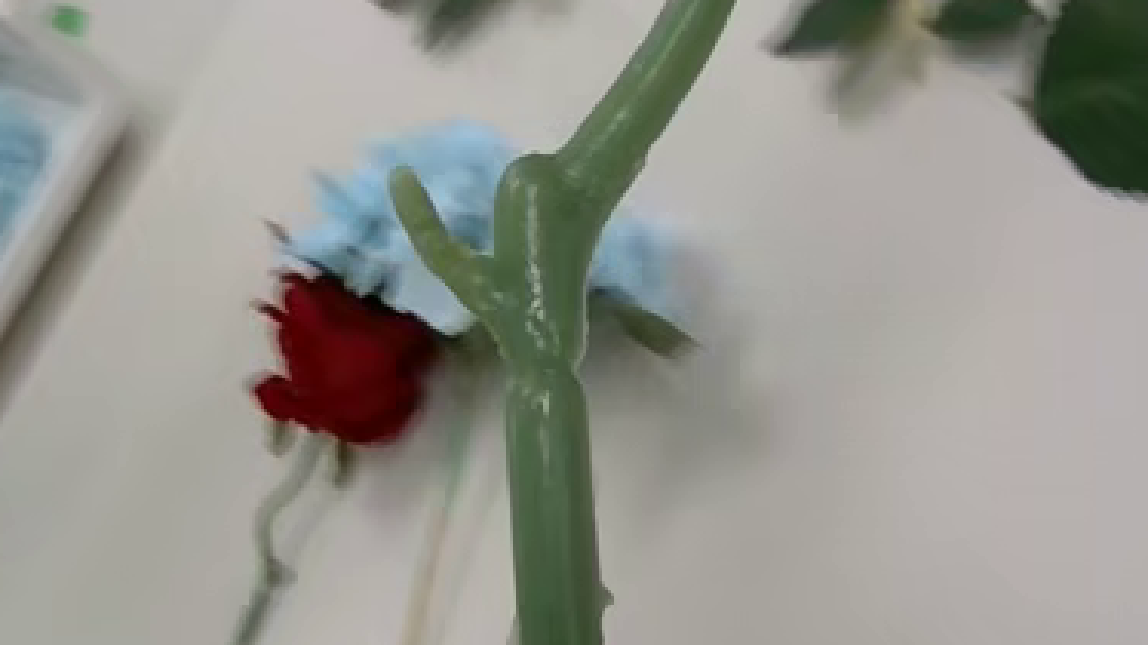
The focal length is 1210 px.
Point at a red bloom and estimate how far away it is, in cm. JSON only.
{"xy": [339, 363], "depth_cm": 52.7}
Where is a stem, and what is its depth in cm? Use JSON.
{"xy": [268, 575], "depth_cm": 57.5}
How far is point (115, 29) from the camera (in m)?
0.89
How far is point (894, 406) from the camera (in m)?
0.43
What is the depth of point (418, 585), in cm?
52.0
